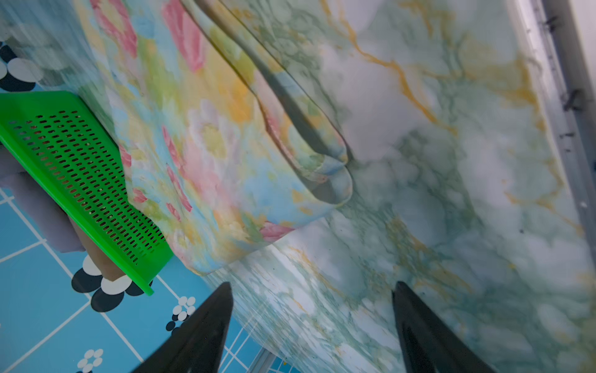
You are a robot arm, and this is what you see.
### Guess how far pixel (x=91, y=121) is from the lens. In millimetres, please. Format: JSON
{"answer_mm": 342}

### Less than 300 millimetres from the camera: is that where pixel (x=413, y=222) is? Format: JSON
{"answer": true}

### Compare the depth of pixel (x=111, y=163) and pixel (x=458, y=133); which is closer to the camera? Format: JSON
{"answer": "pixel (x=458, y=133)"}

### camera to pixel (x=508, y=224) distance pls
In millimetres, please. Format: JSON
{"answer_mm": 86}

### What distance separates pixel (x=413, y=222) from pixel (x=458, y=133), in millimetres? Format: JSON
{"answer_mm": 48}

